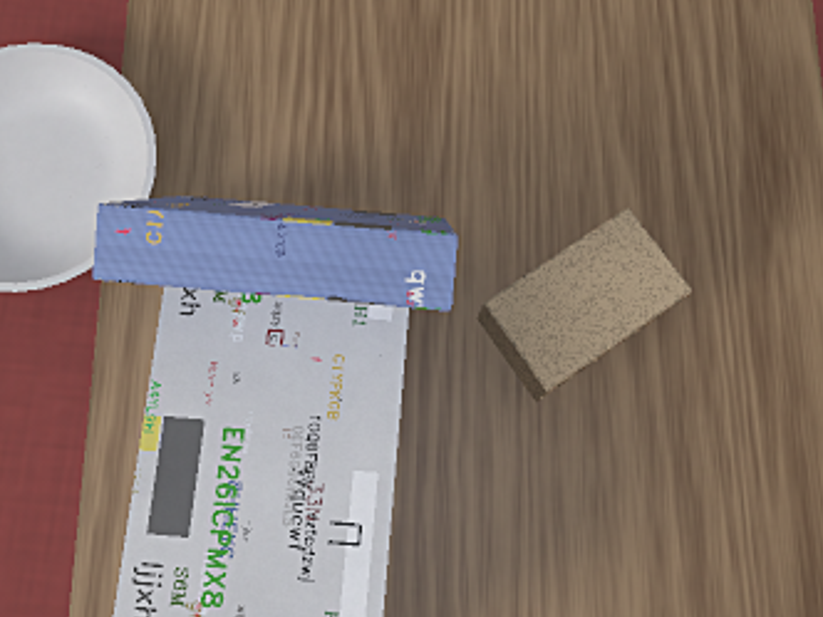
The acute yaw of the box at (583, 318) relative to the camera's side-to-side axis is 34°.
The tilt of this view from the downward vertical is 13°.
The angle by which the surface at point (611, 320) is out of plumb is 90°.
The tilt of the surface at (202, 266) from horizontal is 20°.
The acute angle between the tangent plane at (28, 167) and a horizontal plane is 0°.
